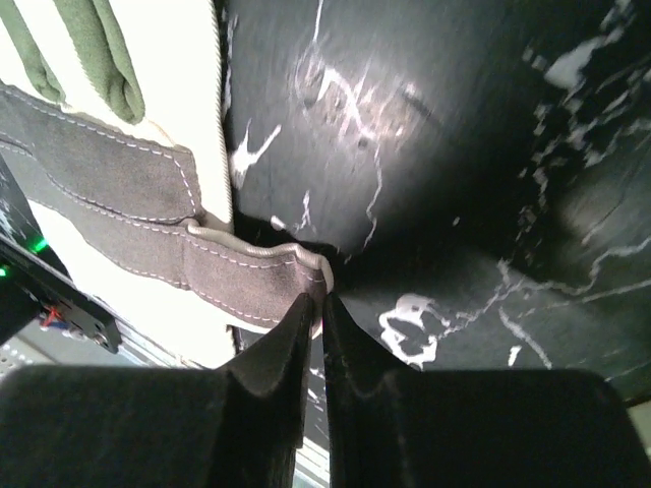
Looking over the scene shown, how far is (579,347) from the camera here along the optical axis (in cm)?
11.4

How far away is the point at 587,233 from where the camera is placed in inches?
3.59

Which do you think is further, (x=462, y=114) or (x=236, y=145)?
(x=236, y=145)

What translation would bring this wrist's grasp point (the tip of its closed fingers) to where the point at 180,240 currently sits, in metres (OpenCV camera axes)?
(-0.055, -0.023, 0.009)

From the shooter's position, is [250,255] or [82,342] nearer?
[250,255]

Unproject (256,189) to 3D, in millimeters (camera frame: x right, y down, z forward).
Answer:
(-24, -20, 137)

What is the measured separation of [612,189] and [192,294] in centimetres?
15.8

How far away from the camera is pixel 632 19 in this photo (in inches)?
2.55

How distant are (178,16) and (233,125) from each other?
3.2 centimetres

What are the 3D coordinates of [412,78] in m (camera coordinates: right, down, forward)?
(0.019, -0.037, 0.088)

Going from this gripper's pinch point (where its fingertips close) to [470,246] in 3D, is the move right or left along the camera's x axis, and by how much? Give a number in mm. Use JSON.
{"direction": "right", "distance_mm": 42}

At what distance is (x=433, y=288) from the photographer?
0.127 meters

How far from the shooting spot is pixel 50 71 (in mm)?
128

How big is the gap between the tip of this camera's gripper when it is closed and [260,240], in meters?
0.032

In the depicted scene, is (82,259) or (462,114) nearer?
(462,114)

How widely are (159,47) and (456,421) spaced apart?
116 millimetres

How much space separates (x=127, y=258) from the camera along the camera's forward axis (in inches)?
7.13

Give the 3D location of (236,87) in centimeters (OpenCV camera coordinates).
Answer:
(-2.5, -4.5, 11.2)

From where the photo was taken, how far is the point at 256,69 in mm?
105

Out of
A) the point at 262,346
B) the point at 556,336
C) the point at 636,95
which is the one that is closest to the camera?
the point at 636,95

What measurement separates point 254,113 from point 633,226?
98 millimetres

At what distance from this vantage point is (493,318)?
123 mm

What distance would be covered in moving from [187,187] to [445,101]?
0.094 meters

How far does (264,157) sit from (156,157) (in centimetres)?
4.1

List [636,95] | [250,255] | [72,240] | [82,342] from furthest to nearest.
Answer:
[82,342]
[72,240]
[250,255]
[636,95]

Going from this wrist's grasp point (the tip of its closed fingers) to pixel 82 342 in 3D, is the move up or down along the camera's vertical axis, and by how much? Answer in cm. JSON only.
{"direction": "down", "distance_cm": 8.7}

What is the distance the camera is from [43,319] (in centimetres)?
37.4
